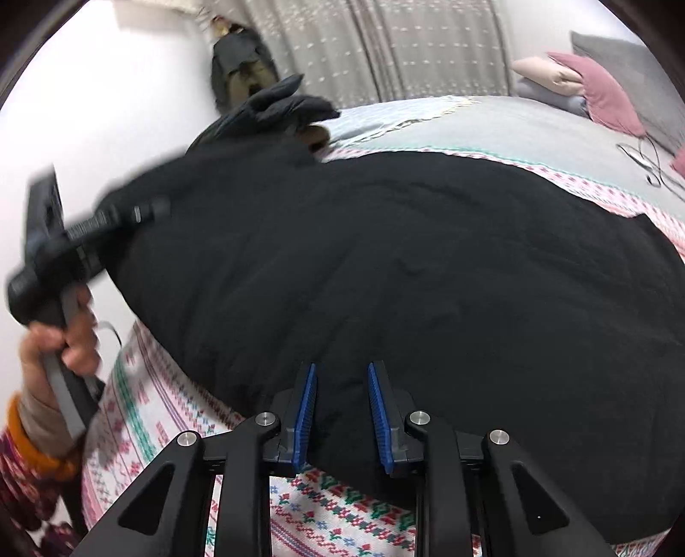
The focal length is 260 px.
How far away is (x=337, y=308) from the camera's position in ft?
0.49

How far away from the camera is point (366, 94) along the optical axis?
5.679ft

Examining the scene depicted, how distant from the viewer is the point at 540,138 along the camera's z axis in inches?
17.49

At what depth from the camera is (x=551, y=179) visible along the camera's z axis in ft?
1.04

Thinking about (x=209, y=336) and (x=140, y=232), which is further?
(x=140, y=232)

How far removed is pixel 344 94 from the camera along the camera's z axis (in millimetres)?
1739

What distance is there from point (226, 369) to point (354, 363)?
0.08 metres

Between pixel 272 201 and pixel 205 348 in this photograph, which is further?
pixel 272 201

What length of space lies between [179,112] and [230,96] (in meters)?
0.45

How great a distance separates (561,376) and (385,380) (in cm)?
10.2

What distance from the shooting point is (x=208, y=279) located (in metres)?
0.17

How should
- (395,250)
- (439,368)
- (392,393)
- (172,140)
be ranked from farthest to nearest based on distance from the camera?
(172,140), (395,250), (439,368), (392,393)

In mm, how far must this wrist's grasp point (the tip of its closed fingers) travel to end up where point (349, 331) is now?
23

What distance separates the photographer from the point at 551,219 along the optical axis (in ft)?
0.60

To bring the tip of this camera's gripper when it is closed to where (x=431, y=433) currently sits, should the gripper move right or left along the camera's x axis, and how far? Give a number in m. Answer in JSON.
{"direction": "right", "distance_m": 0.025}

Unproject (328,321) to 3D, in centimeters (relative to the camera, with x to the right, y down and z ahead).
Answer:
(-0.9, 1.2, 14.4)

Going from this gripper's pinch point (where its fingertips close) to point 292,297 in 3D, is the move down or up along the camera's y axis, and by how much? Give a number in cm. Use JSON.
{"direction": "up", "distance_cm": 3.7}

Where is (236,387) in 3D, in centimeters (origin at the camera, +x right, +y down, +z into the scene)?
(-6.3, 5.2, 14.0)

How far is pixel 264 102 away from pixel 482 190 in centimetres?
41.4

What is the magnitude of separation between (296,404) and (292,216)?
0.17 meters

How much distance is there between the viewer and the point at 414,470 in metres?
0.06

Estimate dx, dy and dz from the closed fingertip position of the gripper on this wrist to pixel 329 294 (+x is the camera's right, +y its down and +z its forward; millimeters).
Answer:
(-10, -39, 25)

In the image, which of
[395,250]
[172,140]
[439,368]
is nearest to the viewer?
[439,368]

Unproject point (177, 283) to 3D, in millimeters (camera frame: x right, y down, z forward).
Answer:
(-125, -11, 170)

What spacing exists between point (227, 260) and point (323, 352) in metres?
0.10

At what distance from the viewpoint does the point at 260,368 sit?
140mm

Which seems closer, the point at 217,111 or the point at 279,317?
the point at 279,317
